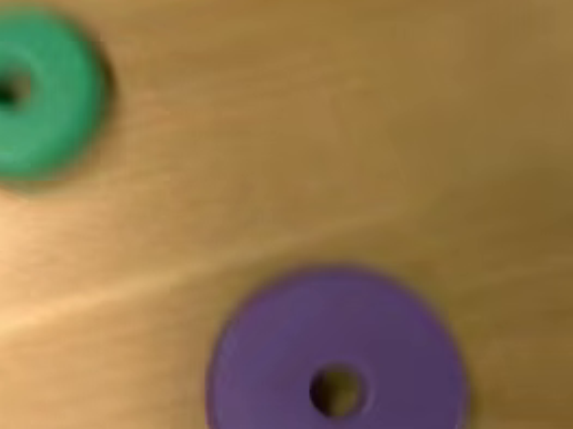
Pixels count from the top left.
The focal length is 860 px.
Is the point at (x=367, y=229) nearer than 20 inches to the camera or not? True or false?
True.
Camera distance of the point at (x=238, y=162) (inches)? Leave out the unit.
10.5
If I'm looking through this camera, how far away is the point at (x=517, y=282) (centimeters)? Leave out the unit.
26.4
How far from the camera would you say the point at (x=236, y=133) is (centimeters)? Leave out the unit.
26.9
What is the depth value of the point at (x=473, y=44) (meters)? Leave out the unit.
0.278
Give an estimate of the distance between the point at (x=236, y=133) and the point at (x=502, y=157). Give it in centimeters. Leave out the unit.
8.1
